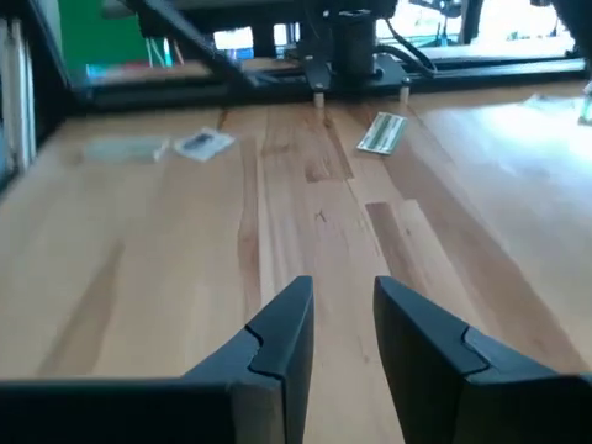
How far is the spot at pixel 352,102 from me, looking through this camera (m)? Return JSON. -> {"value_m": 0.49}
For this image, determine the depth of the spot at pixel 209,47. Report lengths in m. Return JSON. -> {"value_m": 0.47}
Next, the distance between the spot at pixel 209,47 and the spot at pixel 190,237. Report lengths in m. Return JSON. -> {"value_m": 0.27}
Report the depth value at the spot at pixel 502,268. Report lengths in m. Return JSON. -> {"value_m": 0.27}
How far into the scene is the spot at pixel 345,20, counting from the camera (m)? Return JSON. -> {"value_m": 0.45}
In this picture, how far from the camera is the spot at pixel 416,376 (m)? Return JSON. -> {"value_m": 0.07}
Which of the spot at pixel 387,285 and the spot at pixel 190,237 is at the greater distance from the camera? Return JSON. -> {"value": "spot at pixel 190,237"}
Between the spot at pixel 352,102 and the spot at pixel 345,20, how far is it (m)? Return JSON. -> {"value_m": 0.09}
